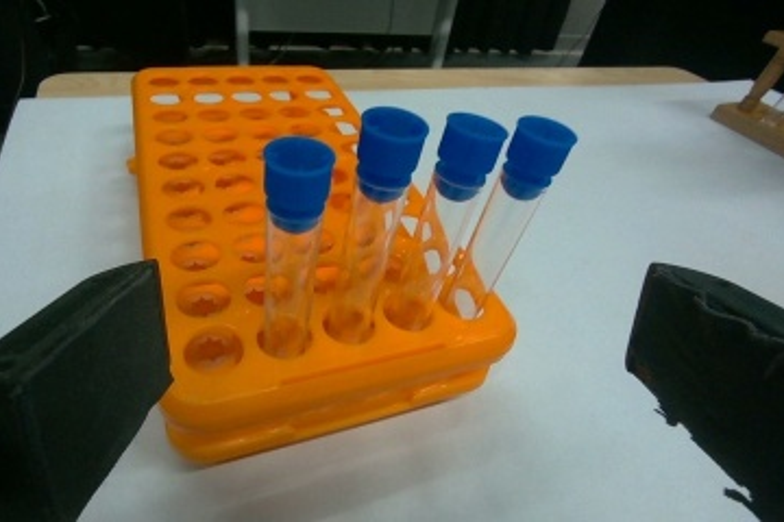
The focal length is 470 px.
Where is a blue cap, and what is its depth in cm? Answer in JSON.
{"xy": [299, 157], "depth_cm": 10.9}
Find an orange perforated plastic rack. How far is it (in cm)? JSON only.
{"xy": [249, 403], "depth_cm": 13.9}
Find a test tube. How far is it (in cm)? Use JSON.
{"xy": [393, 135], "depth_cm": 11.3}
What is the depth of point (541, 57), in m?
2.537
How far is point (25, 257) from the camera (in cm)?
23.1
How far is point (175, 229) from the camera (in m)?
0.188
